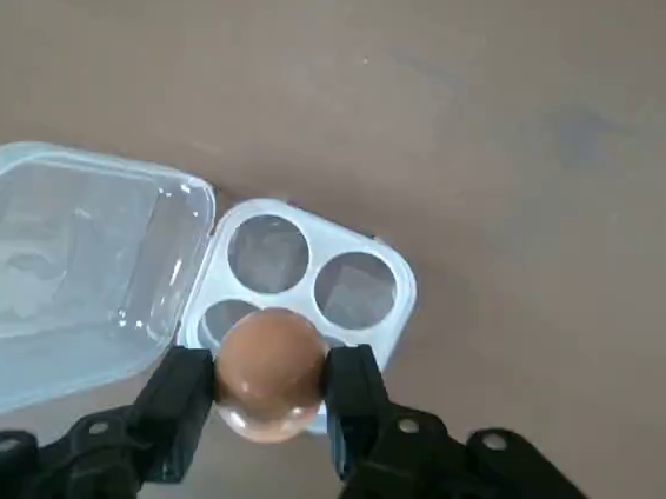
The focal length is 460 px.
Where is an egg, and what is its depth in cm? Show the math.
Pixel: (271, 354)
Edges: (271, 308), (271, 441)
Size in the image = 441 - 308 = 133 px
Actual size ≈ 3.7 cm
Distance from the camera = focal length · actual size / size in the image = 460 · 3.7 / 133 = 12.8 cm
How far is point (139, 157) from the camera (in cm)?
25.2
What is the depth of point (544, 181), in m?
0.24
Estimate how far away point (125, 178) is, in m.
0.19
